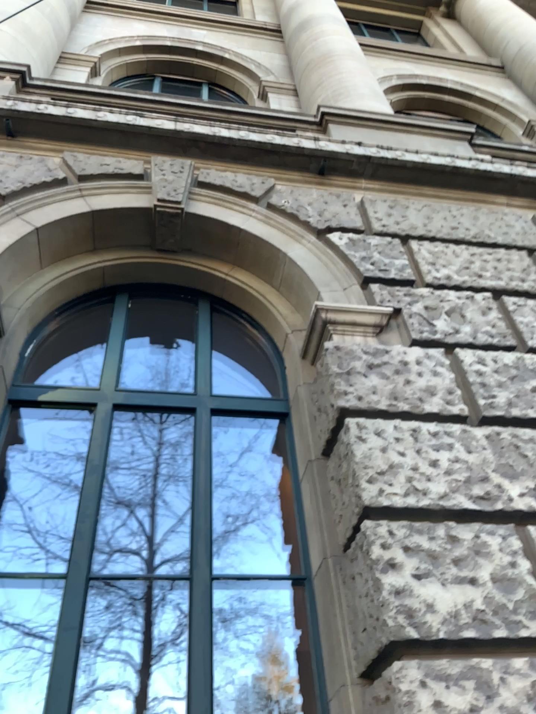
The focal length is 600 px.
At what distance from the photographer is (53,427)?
4.53 m

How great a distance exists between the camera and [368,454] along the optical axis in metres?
2.53

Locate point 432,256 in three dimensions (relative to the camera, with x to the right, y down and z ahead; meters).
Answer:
(1.04, -0.58, 3.75)

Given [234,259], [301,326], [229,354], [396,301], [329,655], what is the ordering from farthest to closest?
[229,354] > [234,259] > [301,326] > [396,301] > [329,655]

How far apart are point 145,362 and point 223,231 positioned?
146 cm

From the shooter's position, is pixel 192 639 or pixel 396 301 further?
pixel 396 301

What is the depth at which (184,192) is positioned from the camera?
3.94 metres

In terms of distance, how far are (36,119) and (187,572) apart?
121 inches

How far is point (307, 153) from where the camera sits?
4324 mm

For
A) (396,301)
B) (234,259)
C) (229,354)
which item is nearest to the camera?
(396,301)

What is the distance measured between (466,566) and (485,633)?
0.79 ft

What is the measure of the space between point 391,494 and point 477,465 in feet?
1.45

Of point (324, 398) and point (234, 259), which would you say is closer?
point (324, 398)

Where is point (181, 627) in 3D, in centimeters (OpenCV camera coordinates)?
(-37, 119, 258)

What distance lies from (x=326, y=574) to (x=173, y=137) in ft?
9.99

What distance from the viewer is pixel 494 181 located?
4.55 metres

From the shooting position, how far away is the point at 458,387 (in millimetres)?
2922

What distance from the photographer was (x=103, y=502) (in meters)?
2.93

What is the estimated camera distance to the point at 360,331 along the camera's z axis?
3.20m

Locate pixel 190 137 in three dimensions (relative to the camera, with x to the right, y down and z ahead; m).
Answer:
(-0.54, -1.49, 4.18)

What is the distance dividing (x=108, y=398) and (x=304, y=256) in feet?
4.63

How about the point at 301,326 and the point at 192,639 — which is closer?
the point at 192,639

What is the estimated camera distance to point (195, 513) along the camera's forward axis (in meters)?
2.89
